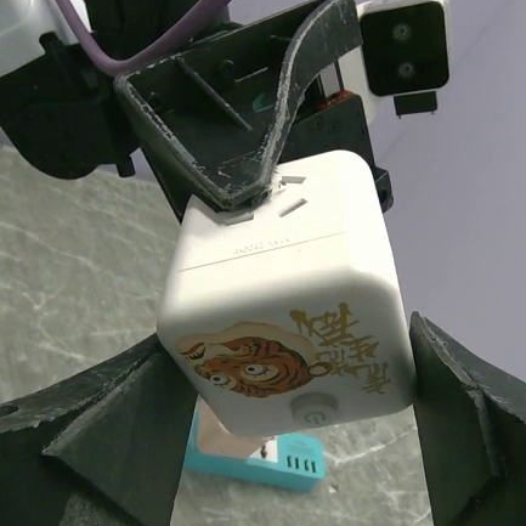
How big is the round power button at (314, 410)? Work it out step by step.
Actual span ≈ 1.2 cm
Edges: (292, 410), (338, 410)
Span in the image = 338 - 292 = 46 px
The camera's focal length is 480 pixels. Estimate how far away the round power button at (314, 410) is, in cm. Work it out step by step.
Depth = focal length · actual span / span in the image = 480 · 1.2 / 46 = 12.5 cm
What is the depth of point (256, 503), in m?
0.485
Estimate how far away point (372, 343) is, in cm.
11.4
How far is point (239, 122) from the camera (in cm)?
15.0
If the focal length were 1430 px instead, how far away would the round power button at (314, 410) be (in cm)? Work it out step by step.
Depth = focal length · actual span / span in the image = 1430 · 1.2 / 46 = 37.3 cm
